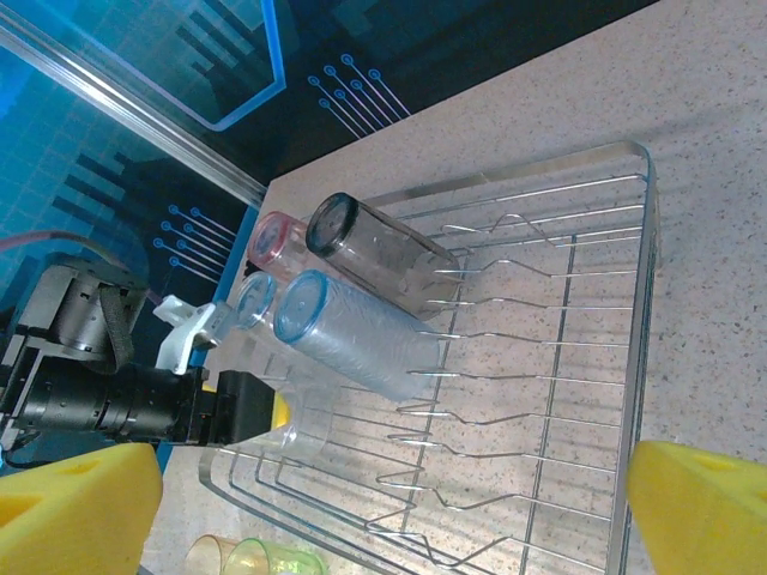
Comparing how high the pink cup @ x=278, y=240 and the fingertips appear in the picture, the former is higher.
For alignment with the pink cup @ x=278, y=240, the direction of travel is left.
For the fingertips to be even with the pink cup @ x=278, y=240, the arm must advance 37.2 cm.
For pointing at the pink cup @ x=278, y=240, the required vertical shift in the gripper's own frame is down.
